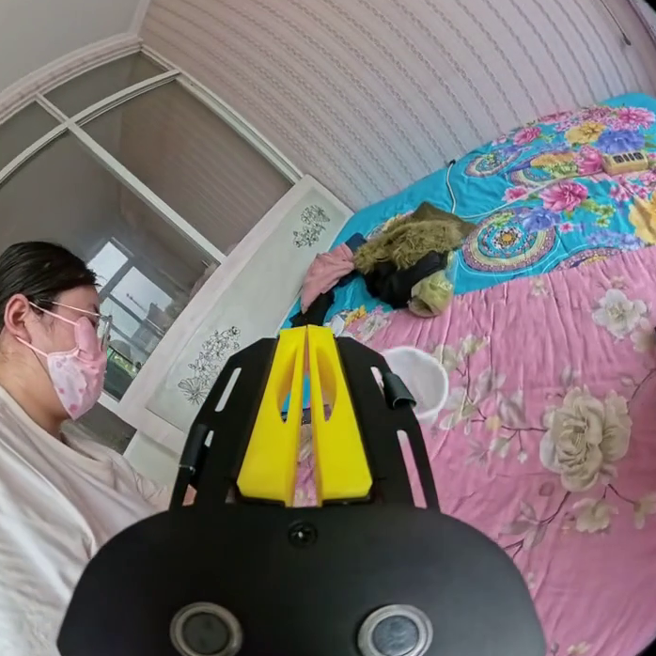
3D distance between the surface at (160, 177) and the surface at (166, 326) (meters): 0.92
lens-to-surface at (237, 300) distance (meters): 1.25
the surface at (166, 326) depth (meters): 1.14
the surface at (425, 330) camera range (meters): 0.72
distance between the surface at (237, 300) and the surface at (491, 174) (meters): 1.32
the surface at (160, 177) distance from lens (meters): 1.22
